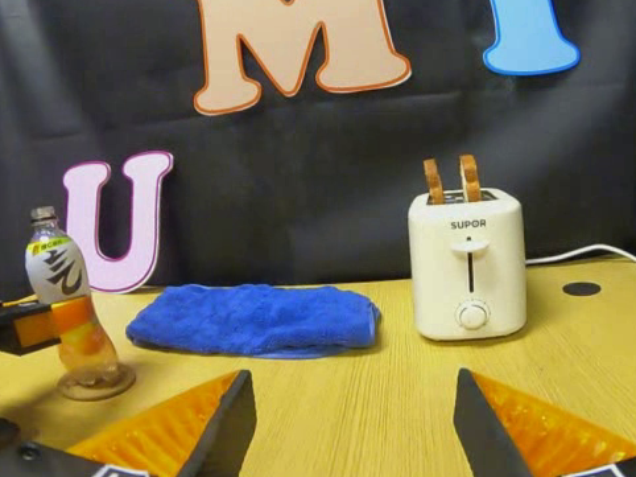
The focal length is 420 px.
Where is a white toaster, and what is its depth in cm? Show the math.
Position in the image: (469, 283)
Edge pixels: (410, 268), (522, 260)
Span in the image = sqrt((522 - 410)**2 + (268 - 260)**2) = 112 px
Real span ~ 12.3 cm
Distance = focal length * real span / span in the image = 420 * 12.3 / 112 = 46.1 cm
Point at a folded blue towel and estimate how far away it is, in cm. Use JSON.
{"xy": [255, 321], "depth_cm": 50.9}
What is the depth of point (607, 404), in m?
0.265
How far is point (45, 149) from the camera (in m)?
0.772
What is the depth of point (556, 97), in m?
0.614
